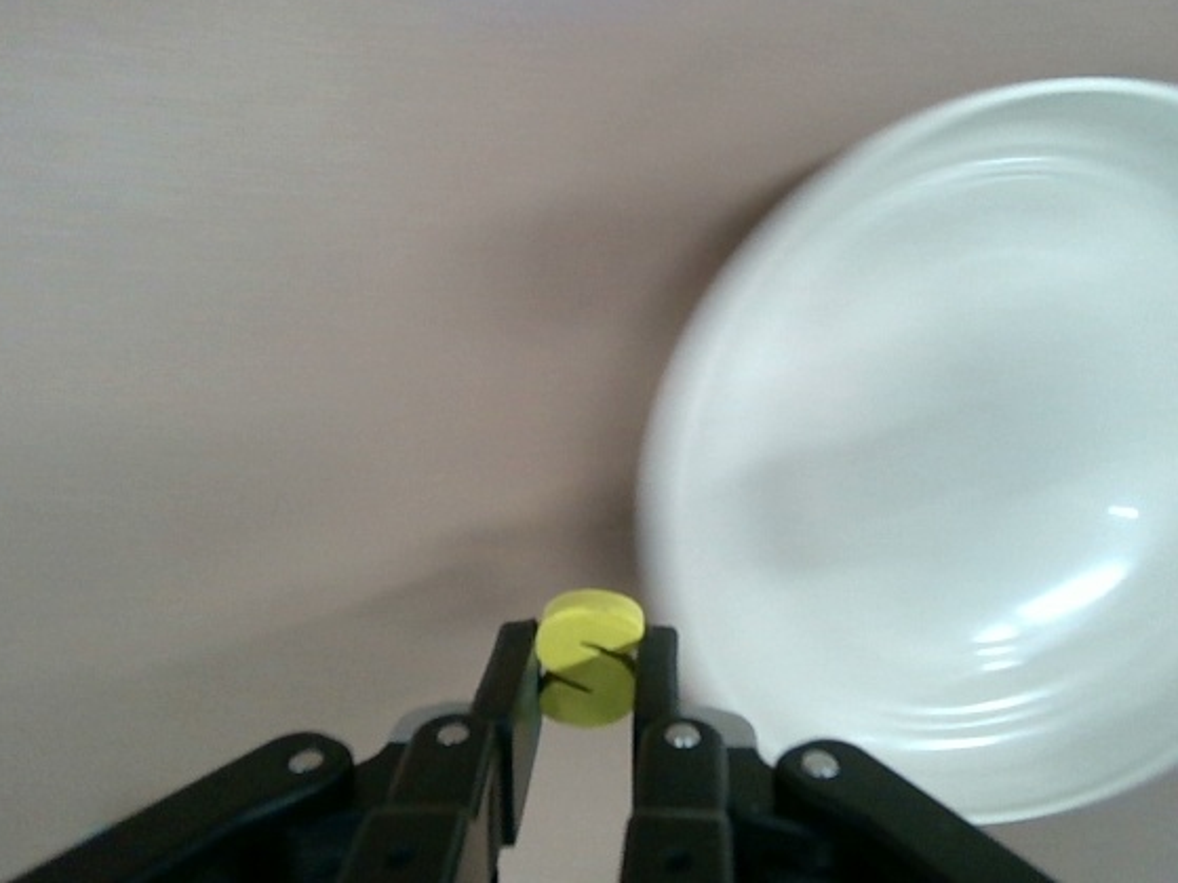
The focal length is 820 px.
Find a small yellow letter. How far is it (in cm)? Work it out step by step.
Pixel: (593, 654)
Endpoints: (577, 726), (596, 591)
Apparent size = sqrt((596 - 577)^2 + (726 - 591)^2) = 136 px
True size: about 2.6 cm
Distance from the camera = focal length * true size / apparent size = 820 * 2.6 / 136 = 15.7 cm
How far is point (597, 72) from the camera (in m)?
0.192
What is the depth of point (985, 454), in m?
0.222
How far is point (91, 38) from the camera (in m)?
0.178
